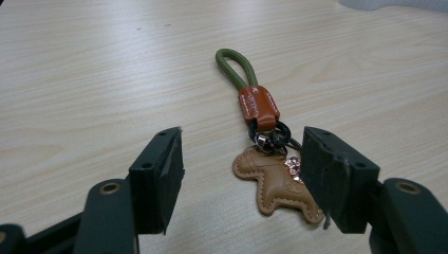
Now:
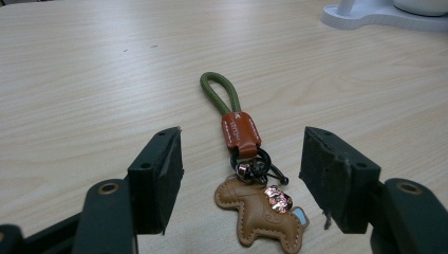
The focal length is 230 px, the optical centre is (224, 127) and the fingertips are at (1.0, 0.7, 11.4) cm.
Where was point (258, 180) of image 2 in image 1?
[278, 150]
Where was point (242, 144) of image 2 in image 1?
[260, 116]
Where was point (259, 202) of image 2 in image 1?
[279, 172]
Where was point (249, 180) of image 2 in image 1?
[269, 151]
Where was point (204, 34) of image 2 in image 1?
[218, 14]
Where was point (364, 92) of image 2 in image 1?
[385, 71]
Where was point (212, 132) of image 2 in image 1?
[229, 106]
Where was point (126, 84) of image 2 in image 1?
[140, 60]
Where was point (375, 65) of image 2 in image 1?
[397, 44]
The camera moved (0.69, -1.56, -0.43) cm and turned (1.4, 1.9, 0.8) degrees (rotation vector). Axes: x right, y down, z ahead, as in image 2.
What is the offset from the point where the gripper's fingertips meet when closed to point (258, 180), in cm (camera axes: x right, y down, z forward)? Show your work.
Match in image 1: (278, 150)
Lens distortion: small
Without the rotation = (278, 150) rotated by (-1.4, -1.9, -0.8) degrees = (270, 155)
Parallax in y = 155 − 180 = -25 px
Pixels from centre = 155 − 127 = 28 px
Depth = (focal length × move down − pixels from centre × move ahead) / parallax = (230 × (-1.56) − 28 × (-0.43)) / (-25) = (-358.8 − (-12.04)) / (-25) = -346.76 / (-25) = 13.9 cm
Right of the camera = (x − centre x) × depth / focal length = (258 − 224) × 13.9 / 230 = 2.1 cm
Down from the camera = (y − centre y) × depth / focal length = (180 − 127) × 13.9 / 230 = 3.2 cm
From the fingertips = (right, down, depth) − fingertips = (2.1, 3.2, 13.9) − (1.0, 0.7, 11.4) = (1.1, 2.5, 2.5) cm
Between the fingers? no
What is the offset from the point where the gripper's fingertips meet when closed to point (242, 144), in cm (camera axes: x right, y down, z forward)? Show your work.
Match in image 1: (260, 116)
Lens distortion: small
Without the rotation = (260, 116) rotated by (-1.4, -1.9, -0.8) degrees = (252, 121)
Parallax in y = 121 − 144 = -23 px
Pixels from centre = 121 − 127 = -6 px
Depth = (focal length × move down − pixels from centre × move ahead) / parallax = (230 × (-1.56) − (-6) × (-0.43)) / (-23) = (-358.8 − 2.58) / (-23) = -361.38 / (-23) = 15.7 cm
Right of the camera = (x − centre x) × depth / focal length = (242 − 224) × 15.7 / 230 = 1.2 cm
Down from the camera = (y − centre y) × depth / focal length = (144 − 127) × 15.7 / 230 = 1.2 cm
From the fingertips = (right, down, depth) − fingertips = (1.2, 1.2, 15.7) − (1.0, 0.7, 11.4) = (0.2, 0.5, 4.3) cm
Between the fingers? no
